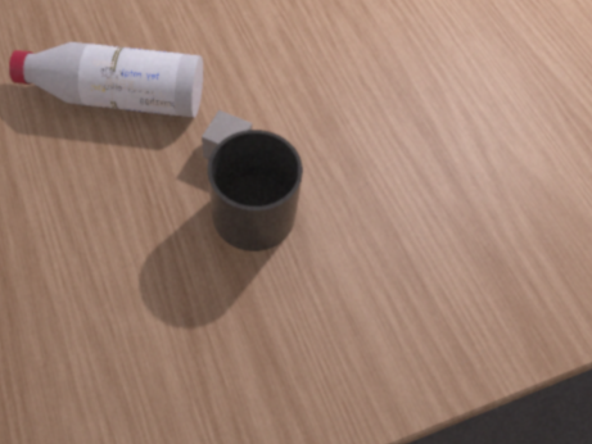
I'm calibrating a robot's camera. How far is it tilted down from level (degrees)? around 62°
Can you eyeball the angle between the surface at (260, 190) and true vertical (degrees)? around 90°
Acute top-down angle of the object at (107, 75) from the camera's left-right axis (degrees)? around 6°
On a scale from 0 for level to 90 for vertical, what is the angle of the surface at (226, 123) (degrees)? around 0°
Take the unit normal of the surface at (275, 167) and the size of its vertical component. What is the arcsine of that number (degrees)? around 1°
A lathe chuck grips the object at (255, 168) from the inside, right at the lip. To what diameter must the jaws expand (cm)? around 6.5 cm
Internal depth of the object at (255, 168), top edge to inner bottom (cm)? around 6.2 cm
